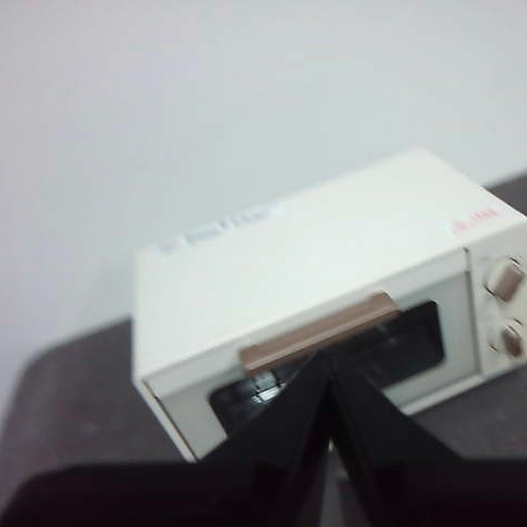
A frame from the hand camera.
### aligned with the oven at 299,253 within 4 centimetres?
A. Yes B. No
B.

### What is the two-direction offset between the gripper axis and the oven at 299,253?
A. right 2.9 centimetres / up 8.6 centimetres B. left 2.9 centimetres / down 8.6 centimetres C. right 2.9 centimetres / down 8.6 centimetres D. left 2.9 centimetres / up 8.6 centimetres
B.

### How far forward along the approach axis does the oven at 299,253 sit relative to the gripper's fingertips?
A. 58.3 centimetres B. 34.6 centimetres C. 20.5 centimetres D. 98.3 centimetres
B.

